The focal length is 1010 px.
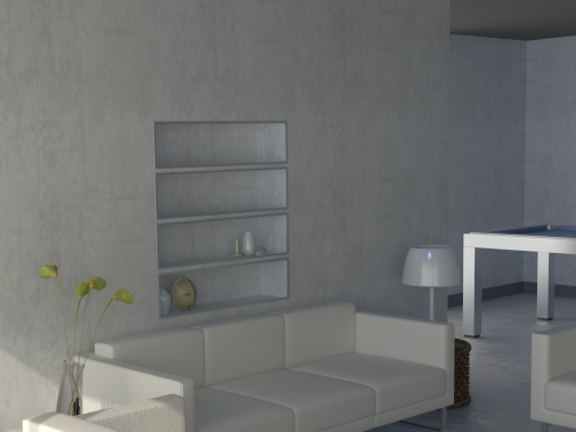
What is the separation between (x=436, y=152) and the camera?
663cm

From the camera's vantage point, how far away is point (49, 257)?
456 centimetres

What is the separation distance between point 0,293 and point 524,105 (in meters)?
7.13

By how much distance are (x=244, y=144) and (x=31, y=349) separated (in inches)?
71.9

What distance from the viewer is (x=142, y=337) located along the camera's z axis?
15.4 feet

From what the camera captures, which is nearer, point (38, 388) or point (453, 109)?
point (38, 388)

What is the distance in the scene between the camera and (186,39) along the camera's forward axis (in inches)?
201

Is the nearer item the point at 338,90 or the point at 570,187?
the point at 338,90

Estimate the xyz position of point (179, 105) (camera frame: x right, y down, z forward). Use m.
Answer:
(-0.54, -0.55, 5.08)

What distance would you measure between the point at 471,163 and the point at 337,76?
13.6 feet

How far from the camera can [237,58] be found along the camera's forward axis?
17.6 feet

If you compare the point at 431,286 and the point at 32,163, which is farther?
the point at 431,286

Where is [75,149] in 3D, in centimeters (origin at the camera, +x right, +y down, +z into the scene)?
(-98, -31, 464)

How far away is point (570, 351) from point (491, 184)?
4948 mm

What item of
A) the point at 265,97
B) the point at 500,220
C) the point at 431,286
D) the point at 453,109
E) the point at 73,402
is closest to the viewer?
the point at 73,402

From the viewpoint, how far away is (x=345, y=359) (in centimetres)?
550

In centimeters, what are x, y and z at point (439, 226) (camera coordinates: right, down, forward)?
(97, 7, 669)

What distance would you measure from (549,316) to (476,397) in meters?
2.88

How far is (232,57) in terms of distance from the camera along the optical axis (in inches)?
210

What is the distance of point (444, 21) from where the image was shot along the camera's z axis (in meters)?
6.62

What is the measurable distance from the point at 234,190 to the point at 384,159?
1.08 metres

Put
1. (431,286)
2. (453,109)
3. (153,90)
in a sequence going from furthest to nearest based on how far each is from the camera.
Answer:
(453,109), (431,286), (153,90)

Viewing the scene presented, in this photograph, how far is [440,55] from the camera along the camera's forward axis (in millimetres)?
6613
